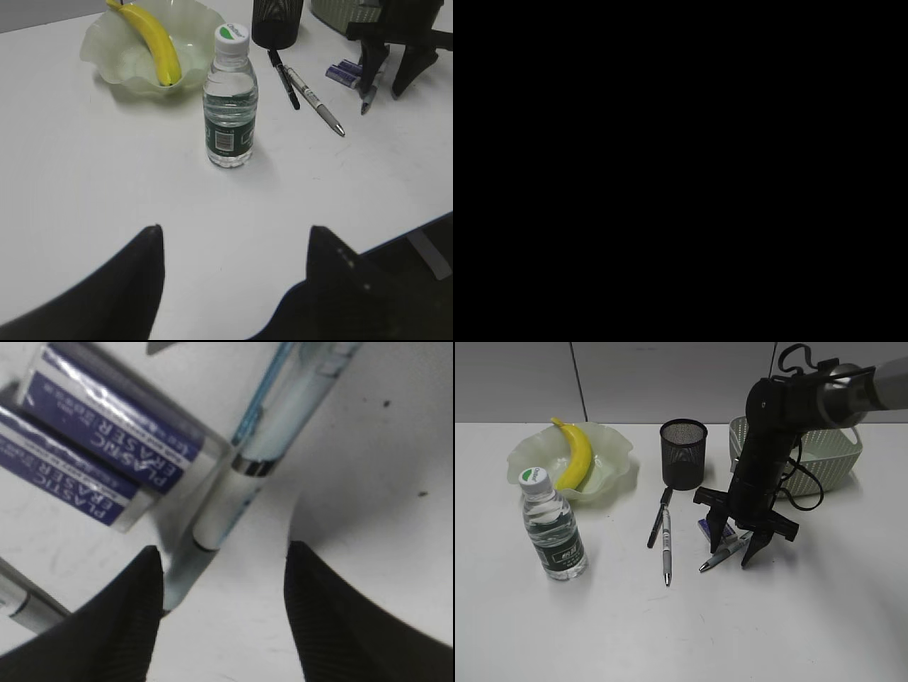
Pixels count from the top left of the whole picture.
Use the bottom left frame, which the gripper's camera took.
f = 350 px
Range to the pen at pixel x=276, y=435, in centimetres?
The pen at pixel x=276, y=435 sits about 9.4 centimetres away.

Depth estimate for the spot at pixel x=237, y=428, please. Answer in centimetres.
Estimated at 9.5 centimetres.

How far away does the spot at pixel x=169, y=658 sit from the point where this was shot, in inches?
About 6.8 inches.

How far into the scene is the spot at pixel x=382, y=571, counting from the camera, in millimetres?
Estimated at 124 millimetres.

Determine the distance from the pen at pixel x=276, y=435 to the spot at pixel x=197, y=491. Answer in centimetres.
They're about 3.1 centimetres apart.

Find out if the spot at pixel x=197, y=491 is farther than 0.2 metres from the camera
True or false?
false

